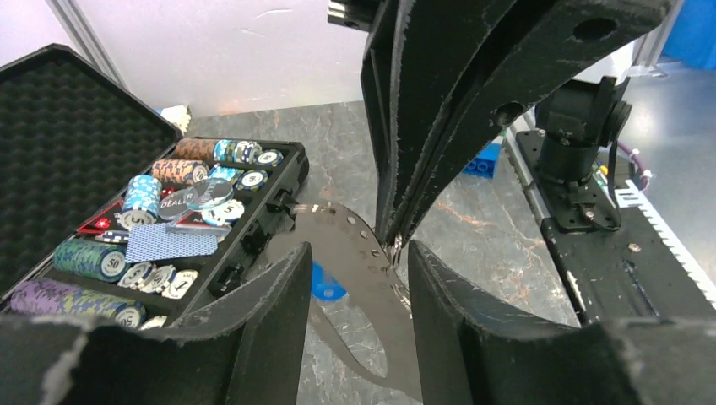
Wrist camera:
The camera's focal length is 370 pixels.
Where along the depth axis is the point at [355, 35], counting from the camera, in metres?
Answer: 0.661
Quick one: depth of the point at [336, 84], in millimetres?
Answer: 726
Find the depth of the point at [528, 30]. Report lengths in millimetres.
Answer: 78
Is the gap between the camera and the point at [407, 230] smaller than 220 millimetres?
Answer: yes
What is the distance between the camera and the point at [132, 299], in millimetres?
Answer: 345
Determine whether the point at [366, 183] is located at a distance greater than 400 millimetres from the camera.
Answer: yes
